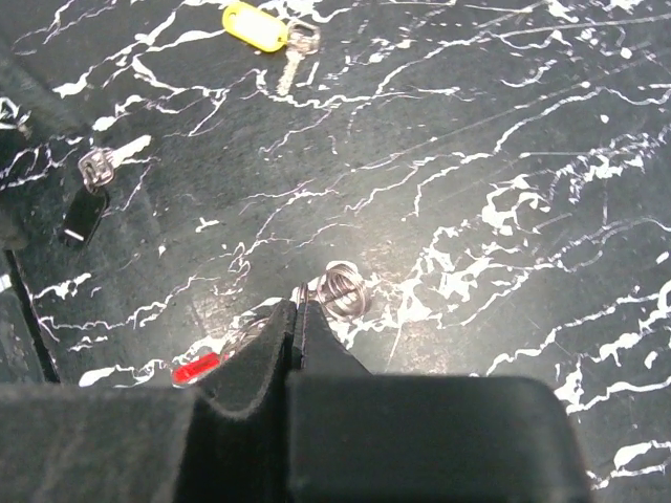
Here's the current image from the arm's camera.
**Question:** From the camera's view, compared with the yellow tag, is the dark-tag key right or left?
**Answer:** left

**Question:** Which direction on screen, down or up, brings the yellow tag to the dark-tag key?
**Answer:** down

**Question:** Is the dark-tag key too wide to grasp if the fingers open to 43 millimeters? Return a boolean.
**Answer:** false

